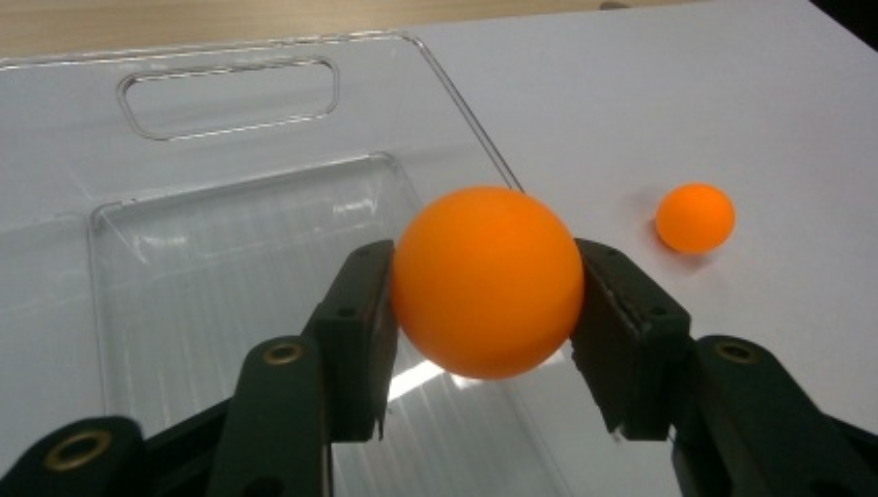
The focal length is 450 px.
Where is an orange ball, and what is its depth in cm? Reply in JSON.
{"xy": [485, 280], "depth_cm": 7.2}
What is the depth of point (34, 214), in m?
0.20
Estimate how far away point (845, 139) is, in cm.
37.5
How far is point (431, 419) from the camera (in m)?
0.19
